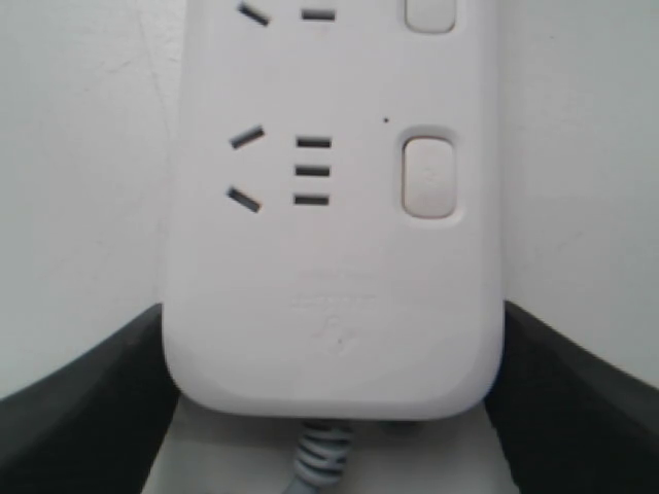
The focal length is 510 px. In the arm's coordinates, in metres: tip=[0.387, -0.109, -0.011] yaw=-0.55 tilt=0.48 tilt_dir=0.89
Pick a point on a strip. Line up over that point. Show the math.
Strip: at (330, 257)
Where the gripper would land: (334, 359)
Error right in the picture ≈ -0.002 m
Error up in the picture ≈ 0.023 m
Picture right, in the arm's axes = (cos(yaw), sin(yaw)) = (cos(-0.55), sin(-0.55)) = (0.853, -0.523)
Picture up, in the arm's axes = (-sin(yaw), cos(yaw)) = (0.523, 0.853)
Move = error right × picture right + error up × picture up = -0.002 × (0.853, -0.523) + 0.023 × (0.523, 0.853) = (0.010, 0.021) m
New position = tip + move = (0.387, -0.109) + (0.010, 0.021) = (0.397, -0.088) m
Distance to move = √(0.010² + 0.021²) = 0.023 m
Lined up already (within 0.02 m)? 0.023 ≥ 0.02, so no
